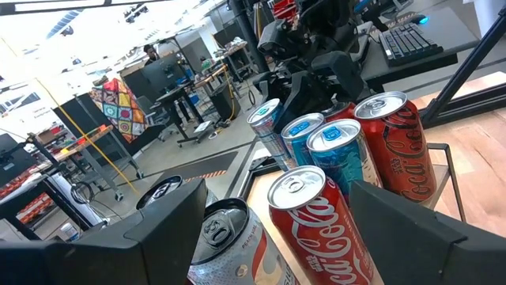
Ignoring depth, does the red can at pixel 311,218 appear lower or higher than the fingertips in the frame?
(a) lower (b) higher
(a)
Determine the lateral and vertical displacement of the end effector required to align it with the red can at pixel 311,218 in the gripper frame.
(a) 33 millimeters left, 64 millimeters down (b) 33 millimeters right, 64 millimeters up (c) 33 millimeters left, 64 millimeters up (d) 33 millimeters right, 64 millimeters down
(d)
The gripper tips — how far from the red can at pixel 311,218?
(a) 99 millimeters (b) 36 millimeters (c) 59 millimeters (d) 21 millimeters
(a)
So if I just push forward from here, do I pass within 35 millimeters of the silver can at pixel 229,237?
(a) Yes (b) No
(b)
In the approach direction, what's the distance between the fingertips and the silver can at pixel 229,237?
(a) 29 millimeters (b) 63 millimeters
(a)
